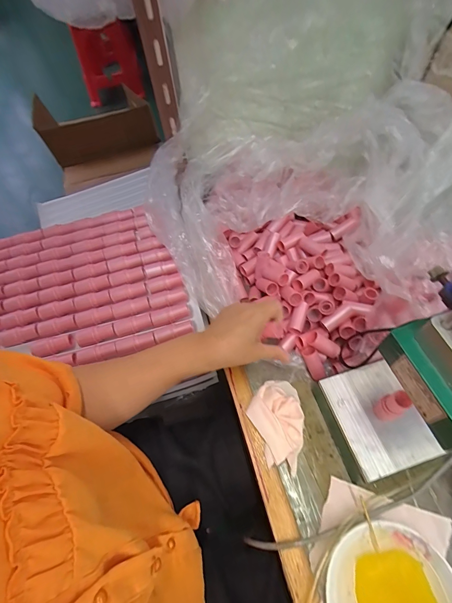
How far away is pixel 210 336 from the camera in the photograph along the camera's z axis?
1.268 feet

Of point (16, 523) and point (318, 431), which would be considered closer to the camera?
point (16, 523)

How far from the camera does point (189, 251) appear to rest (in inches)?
19.01

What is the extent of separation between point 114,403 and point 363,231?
47.1 centimetres

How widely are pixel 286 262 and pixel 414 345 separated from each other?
30.7 cm

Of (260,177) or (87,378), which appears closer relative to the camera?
(87,378)

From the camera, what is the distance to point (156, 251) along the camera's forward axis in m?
0.54

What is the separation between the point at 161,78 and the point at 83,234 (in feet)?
0.94

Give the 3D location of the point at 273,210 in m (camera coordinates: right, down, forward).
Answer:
(0.078, -0.148, 0.509)

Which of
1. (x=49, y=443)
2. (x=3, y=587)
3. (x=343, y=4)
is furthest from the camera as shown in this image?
(x=343, y=4)

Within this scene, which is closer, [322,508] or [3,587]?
[3,587]

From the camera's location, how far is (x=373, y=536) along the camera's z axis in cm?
34.0

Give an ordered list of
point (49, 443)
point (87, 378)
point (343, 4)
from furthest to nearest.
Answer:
point (343, 4), point (87, 378), point (49, 443)

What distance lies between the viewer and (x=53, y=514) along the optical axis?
0.21m

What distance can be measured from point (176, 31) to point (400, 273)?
1.529 ft

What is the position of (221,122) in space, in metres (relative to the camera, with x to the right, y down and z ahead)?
(-0.008, -0.328, 0.571)

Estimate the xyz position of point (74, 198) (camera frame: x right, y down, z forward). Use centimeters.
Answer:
(-49.7, -33.9, 102.6)

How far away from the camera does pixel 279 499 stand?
368 millimetres

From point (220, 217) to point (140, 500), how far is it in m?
0.43

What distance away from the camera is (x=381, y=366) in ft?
1.36

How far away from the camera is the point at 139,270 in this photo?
0.52m

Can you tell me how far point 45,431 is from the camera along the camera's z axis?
0.23 m

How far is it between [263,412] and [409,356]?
220 mm
